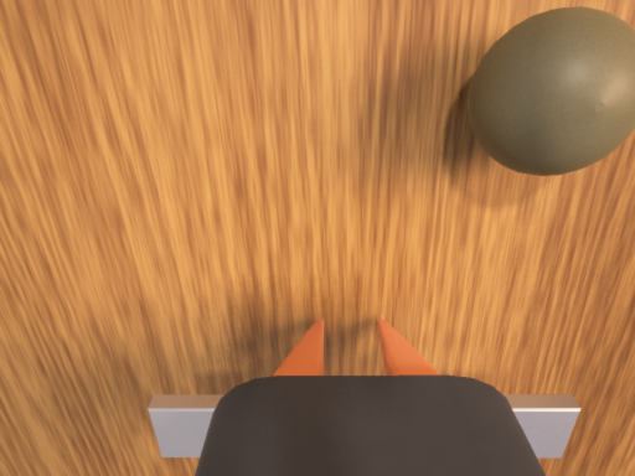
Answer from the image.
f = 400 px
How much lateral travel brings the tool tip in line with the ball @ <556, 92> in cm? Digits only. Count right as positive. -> 4.1
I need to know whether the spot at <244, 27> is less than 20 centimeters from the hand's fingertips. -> Yes.
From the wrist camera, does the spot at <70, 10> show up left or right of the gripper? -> left
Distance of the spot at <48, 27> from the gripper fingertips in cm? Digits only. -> 14.5
